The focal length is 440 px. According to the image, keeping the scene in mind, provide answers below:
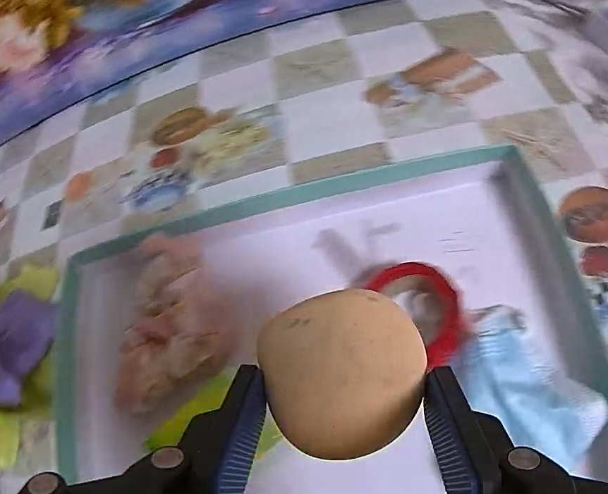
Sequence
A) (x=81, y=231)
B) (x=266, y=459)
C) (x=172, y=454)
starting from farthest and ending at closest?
(x=81, y=231)
(x=266, y=459)
(x=172, y=454)

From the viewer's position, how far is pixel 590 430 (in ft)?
0.499

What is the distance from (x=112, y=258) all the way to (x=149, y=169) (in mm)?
86

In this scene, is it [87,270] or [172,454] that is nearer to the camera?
[172,454]

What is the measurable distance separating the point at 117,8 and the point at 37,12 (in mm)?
91

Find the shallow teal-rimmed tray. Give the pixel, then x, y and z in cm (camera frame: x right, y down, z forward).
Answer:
[544,217], at (12.8, -1.7, 20.5)

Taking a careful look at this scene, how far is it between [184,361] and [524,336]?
0.573 ft

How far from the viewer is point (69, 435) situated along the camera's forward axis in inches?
8.36

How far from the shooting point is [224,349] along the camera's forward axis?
229 mm

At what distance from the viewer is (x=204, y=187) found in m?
0.297

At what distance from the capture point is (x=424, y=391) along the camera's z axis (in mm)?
113

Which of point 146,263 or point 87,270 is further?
point 87,270

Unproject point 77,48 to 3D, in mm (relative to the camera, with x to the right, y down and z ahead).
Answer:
(-231, -200, 362)

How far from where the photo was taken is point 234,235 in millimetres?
265

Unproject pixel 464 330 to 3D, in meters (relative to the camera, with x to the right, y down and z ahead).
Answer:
(0.075, 0.039, 0.192)

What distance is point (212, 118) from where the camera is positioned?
329mm

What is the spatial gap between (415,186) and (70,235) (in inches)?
10.37

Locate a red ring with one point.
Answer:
(420, 307)

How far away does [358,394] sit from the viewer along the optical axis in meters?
0.106
